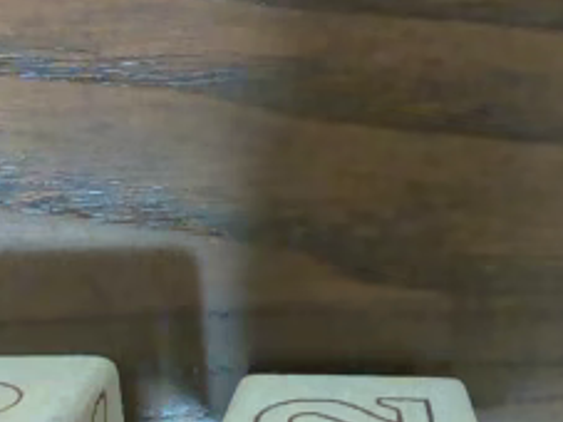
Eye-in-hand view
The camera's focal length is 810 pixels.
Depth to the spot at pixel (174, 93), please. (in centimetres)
10.3

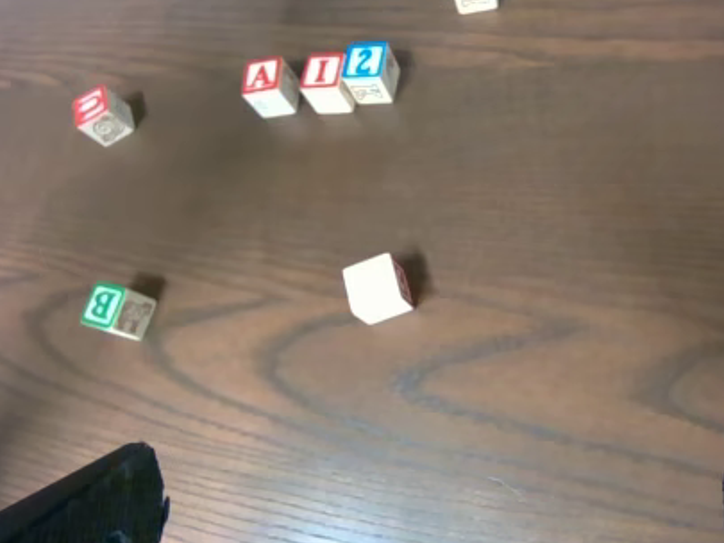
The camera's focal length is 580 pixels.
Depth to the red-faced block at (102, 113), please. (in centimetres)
48.3

